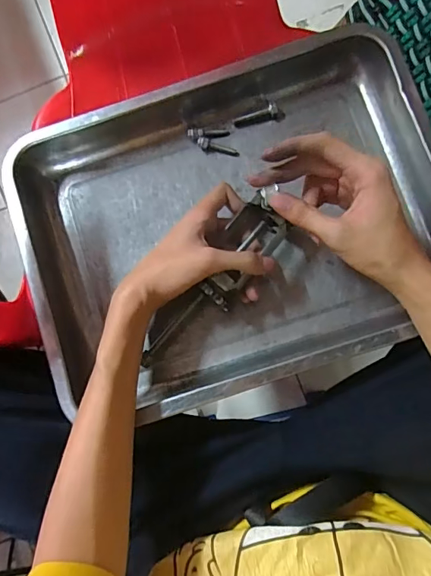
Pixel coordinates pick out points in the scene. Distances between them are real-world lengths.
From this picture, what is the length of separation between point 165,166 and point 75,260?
0.441ft

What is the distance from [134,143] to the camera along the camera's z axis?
0.456 meters

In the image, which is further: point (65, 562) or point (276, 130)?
point (276, 130)

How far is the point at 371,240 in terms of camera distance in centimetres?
31.8

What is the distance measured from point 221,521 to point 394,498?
16.4cm

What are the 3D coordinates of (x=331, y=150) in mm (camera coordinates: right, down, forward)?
(86, -102, 320)

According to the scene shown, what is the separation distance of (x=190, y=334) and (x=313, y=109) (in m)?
0.263

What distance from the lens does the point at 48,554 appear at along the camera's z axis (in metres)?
0.296

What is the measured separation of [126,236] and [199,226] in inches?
4.04

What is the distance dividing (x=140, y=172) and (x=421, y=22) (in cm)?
52.6

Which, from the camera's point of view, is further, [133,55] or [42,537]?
[133,55]

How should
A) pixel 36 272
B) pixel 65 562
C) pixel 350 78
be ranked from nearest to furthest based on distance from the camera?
1. pixel 65 562
2. pixel 36 272
3. pixel 350 78

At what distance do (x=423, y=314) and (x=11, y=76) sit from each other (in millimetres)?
902

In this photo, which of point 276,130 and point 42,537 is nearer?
point 42,537

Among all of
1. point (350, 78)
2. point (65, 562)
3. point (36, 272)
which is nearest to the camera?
point (65, 562)

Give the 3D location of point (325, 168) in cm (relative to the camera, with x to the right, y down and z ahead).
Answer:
(8.6, -9.3, 33.6)

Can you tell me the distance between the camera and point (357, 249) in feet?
1.059

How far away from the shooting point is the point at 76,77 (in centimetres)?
46.0

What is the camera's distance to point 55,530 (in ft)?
0.996

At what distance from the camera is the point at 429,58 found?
0.658 meters

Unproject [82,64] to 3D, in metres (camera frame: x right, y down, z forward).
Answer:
(-0.140, -0.234, 0.456)

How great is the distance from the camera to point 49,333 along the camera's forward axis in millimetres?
391

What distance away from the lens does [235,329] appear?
425 mm
